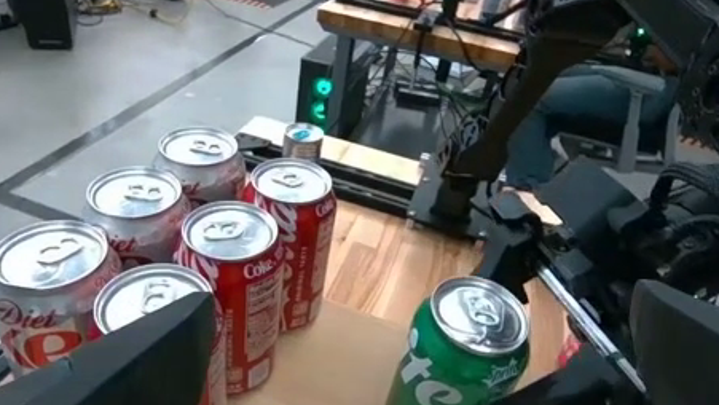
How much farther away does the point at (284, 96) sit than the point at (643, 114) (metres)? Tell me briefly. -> Roughly 1.12 meters farther from the camera.
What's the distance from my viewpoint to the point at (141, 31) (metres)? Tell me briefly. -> Depth: 3.60 meters.
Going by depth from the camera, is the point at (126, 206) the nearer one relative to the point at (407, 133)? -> yes
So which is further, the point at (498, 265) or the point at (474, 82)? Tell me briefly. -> The point at (474, 82).
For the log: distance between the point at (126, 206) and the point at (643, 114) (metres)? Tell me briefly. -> 2.11 meters or so.
